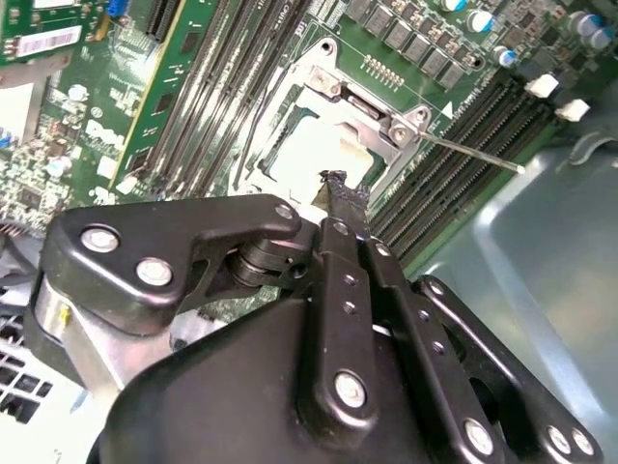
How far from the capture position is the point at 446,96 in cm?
18.2

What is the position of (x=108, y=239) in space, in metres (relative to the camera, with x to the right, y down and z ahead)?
(-0.037, 0.002, 0.071)

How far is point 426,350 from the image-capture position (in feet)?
0.264

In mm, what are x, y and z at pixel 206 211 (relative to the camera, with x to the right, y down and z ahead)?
(-25, -5, 95)

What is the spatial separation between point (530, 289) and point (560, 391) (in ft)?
0.151

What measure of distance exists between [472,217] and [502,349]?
5.01 inches

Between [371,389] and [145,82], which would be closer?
[371,389]

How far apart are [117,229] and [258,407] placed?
43 mm

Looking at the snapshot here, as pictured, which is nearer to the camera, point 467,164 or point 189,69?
point 189,69

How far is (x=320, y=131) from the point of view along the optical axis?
0.613 ft

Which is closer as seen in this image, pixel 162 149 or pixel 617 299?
pixel 617 299

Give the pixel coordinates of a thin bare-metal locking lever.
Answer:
(491, 159)

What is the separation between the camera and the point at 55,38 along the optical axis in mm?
134

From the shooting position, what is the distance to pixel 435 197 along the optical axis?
0.210 metres

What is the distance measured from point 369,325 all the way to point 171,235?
0.046 metres

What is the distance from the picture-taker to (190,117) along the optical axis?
189 mm

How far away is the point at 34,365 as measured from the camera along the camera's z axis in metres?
0.245

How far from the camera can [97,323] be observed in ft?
0.227
